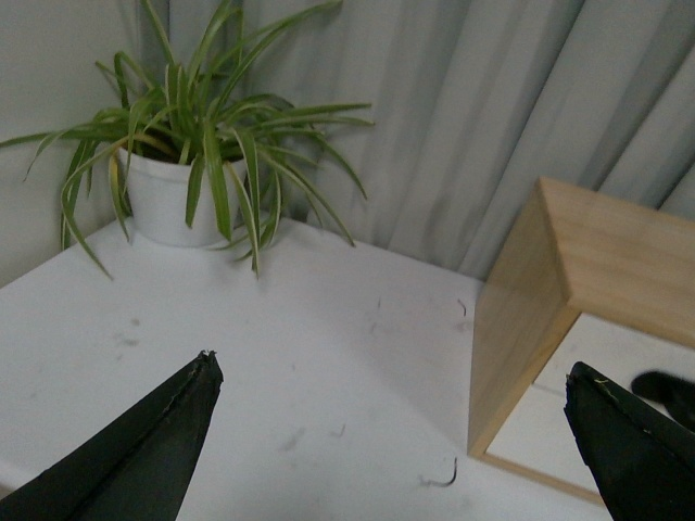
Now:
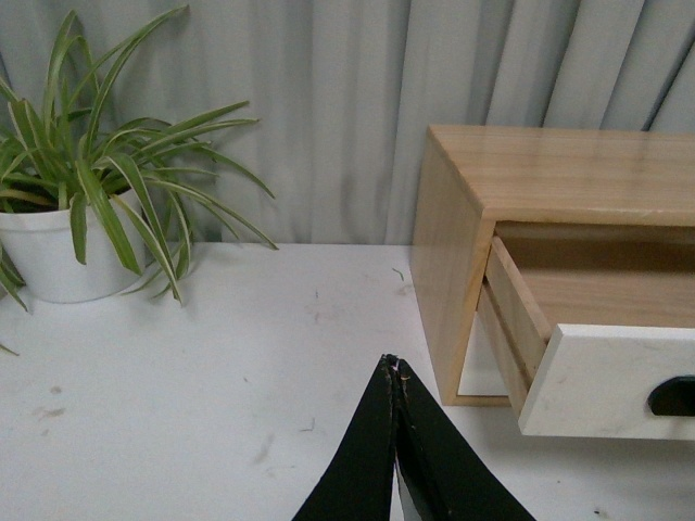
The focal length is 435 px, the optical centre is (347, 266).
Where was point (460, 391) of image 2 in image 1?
[489, 450]
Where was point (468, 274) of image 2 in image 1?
[534, 350]
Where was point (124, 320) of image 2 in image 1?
[203, 275]
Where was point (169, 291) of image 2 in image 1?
[249, 259]
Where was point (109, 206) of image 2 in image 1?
[221, 171]
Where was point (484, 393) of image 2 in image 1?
[512, 460]
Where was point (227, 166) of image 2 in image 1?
[332, 158]
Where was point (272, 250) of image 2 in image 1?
[349, 245]
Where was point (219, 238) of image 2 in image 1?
[305, 219]
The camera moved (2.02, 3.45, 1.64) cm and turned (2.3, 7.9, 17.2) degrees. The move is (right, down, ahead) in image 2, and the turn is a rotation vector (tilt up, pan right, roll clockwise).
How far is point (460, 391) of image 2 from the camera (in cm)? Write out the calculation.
Match in image 1: (489, 450)
Lens distortion: small
Without the rotation = (489, 450) rotated by (-2.3, -7.9, -17.2) degrees = (476, 422)
Disparity in y = 422 - 391 = 31 px
Pixels from centre = 422 - 266 = 156 px
Depth = (focal length * move down - pixels from centre * move ahead) / disparity = (435 * 3.45 - 156 * 1.64) / 31 = (1500.75 - 255.84) / 31 = 1244.91 / 31 = 40.2 cm
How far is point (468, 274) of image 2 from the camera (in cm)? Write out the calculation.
Match in image 1: (534, 350)
Lens distortion: small
Without the rotation = (534, 350) rotated by (-2.3, -7.9, -17.2) degrees = (486, 315)
Disparity in y = 315 - 274 = 41 px
Pixels from centre = 315 - 266 = 49 px
Depth = (focal length * move down - pixels from centre * move ahead) / disparity = (435 * 3.45 - 49 * 1.64) / 41 = (1500.75 - 80.36) / 41 = 1420.39 / 41 = 34.6 cm
